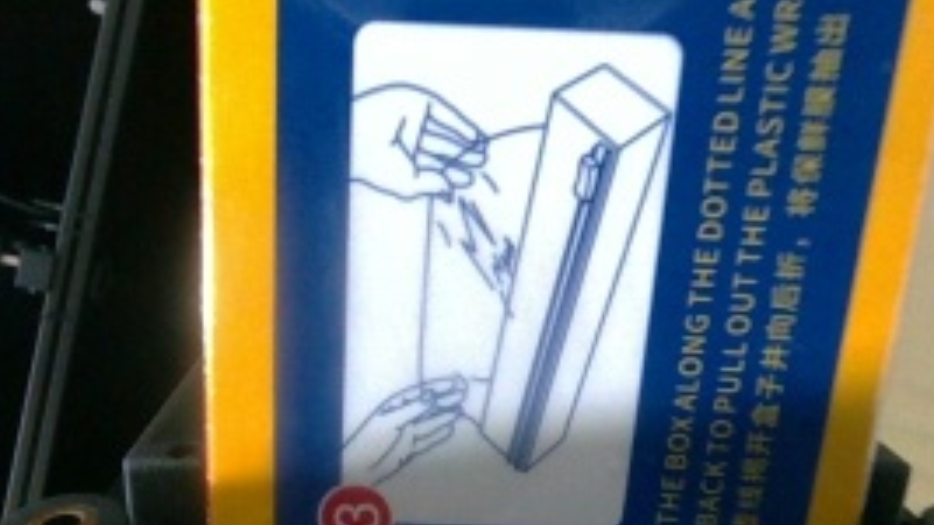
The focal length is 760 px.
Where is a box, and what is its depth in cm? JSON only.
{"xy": [568, 355], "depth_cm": 6.5}
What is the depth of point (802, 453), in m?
0.069
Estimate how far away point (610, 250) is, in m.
0.063
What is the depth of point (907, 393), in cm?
27.8
